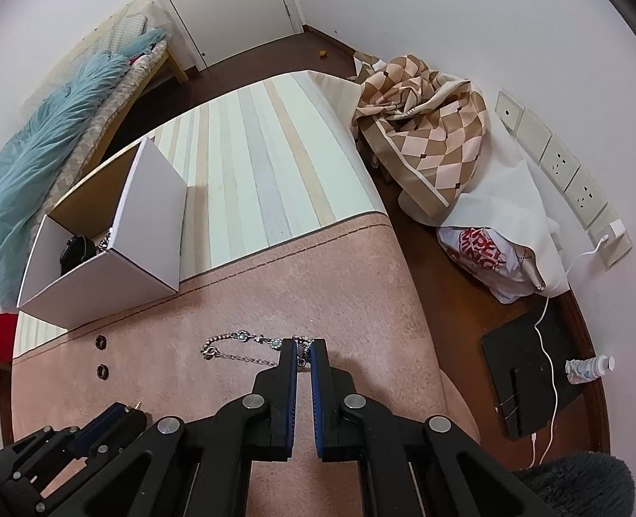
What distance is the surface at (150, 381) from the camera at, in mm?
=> 156
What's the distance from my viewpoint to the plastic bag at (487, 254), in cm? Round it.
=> 43
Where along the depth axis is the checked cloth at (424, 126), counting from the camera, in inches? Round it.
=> 23
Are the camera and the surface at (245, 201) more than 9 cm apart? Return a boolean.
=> True
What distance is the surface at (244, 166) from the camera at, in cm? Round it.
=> 24
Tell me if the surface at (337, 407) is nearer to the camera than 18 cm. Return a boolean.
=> True
